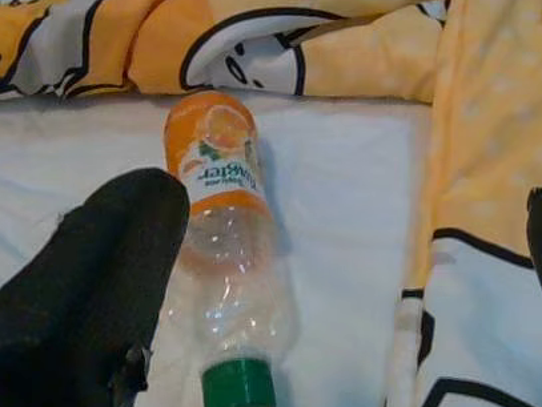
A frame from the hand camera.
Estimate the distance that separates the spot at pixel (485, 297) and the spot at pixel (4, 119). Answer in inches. 14.6 inches
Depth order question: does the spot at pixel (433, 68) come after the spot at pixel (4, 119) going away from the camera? no
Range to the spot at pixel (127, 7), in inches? 14.0 inches
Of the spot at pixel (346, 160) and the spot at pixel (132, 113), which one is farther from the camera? the spot at pixel (132, 113)
